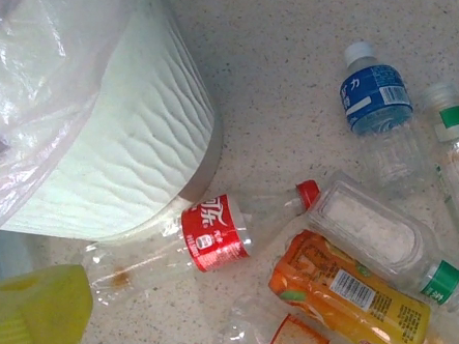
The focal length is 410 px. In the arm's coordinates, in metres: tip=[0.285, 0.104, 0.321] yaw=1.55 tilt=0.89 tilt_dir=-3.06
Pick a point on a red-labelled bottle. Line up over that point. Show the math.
Red-labelled bottle: pixel (213, 238)
Where the gripper would land: (328, 308)
Gap right in the picture: about -0.095 m
Gap up in the picture: about 0.057 m
Picture right, in the arm's axes = (cos(yaw), sin(yaw)) = (cos(1.55), sin(1.55)) = (0.021, 1.000)
Picture up, in the arm's axes = (-sin(yaw), cos(yaw)) = (-1.000, 0.021)
Move = gap right * picture right + gap up * picture up = -0.095 * (0.021, 1.000) + 0.057 * (-1.000, 0.021) = (-0.059, -0.094) m
New position = tip + move = (0.285, 0.104) + (-0.059, -0.094) = (0.226, 0.010) m
Length of the move = sqrt((-0.059)^2 + (-0.094)^2) = 0.111 m
Lined up to begin with (within 0.02 m)? 0.111 >= 0.02, so no
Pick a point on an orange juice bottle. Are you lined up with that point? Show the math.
Orange juice bottle: pixel (348, 290)
Where the gripper would land: (328, 308)
Gap right in the picture: about 0.018 m
Gap up in the picture: about 0.013 m
Picture right, in the arm's axes = (cos(yaw), sin(yaw)) = (cos(1.55), sin(1.55)) = (0.021, 1.000)
Picture up, in the arm's axes = (-sin(yaw), cos(yaw)) = (-1.000, 0.021)
Move = gap right * picture right + gap up * picture up = 0.018 * (0.021, 1.000) + 0.013 * (-1.000, 0.021) = (-0.013, 0.018) m
New position = tip + move = (0.285, 0.104) + (-0.013, 0.018) = (0.272, 0.122) m
Length of the move = sqrt((-0.013)^2 + 0.018^2) = 0.022 m
Lined up (within 0.02 m)? 0.022 >= 0.02, so no
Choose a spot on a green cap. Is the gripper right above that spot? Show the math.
Green cap: pixel (441, 282)
Where the gripper would land: (328, 308)
Gap right in the picture: about 0.093 m
Gap up in the picture: about 0.019 m
Picture right, in the arm's axes = (cos(yaw), sin(yaw)) = (cos(1.55), sin(1.55)) = (0.021, 1.000)
Picture up, in the arm's axes = (-sin(yaw), cos(yaw)) = (-1.000, 0.021)
Move = gap right * picture right + gap up * picture up = 0.093 * (0.021, 1.000) + 0.019 * (-1.000, 0.021) = (-0.017, 0.093) m
New position = tip + move = (0.285, 0.104) + (-0.017, 0.093) = (0.268, 0.197) m
Length of the move = sqrt((-0.017)^2 + 0.093^2) = 0.095 m
Lined up (within 0.02 m)? 0.095 >= 0.02, so no
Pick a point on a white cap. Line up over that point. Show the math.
White cap: pixel (360, 52)
Where the gripper would land: (328, 308)
Gap right in the picture: about 0.045 m
Gap up in the picture: about 0.240 m
Picture right, in the arm's axes = (cos(yaw), sin(yaw)) = (cos(1.55), sin(1.55)) = (0.021, 1.000)
Picture up, in the arm's axes = (-sin(yaw), cos(yaw)) = (-1.000, 0.021)
Move = gap right * picture right + gap up * picture up = 0.045 * (0.021, 1.000) + 0.240 * (-1.000, 0.021) = (-0.239, 0.050) m
New position = tip + move = (0.285, 0.104) + (-0.239, 0.050) = (0.046, 0.154) m
Length of the move = sqrt((-0.239)^2 + 0.050^2) = 0.244 m
Lined up to begin with (within 0.02 m)? 0.244 >= 0.02, so no
